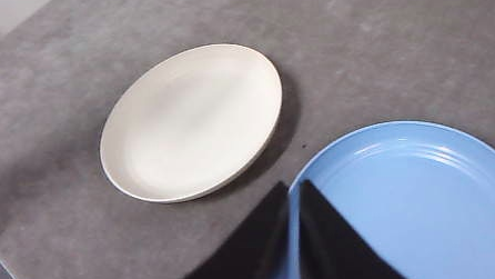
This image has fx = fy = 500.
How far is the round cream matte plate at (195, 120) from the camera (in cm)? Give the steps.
Real size: about 19.9 cm
Opposite edges: (107, 176), (276, 71)
Size in pixels = sqrt((276 - 107)^2 + (176 - 71)^2) = 199 px
Depth = focal length * real size / size in pixels = 500 * 19.9 / 199 = 50.0 cm
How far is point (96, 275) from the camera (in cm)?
45.7
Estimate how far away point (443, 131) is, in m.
0.425
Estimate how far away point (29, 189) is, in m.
0.549
